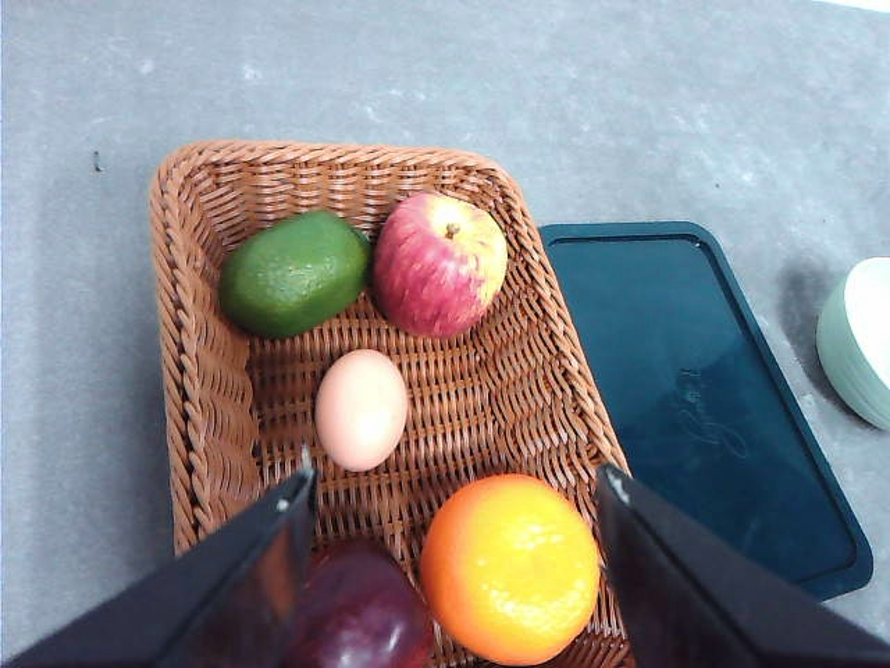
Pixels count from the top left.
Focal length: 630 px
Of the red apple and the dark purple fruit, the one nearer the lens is the dark purple fruit.
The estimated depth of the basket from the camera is 27cm.
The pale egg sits 29cm from the camera.
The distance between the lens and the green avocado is 30cm.
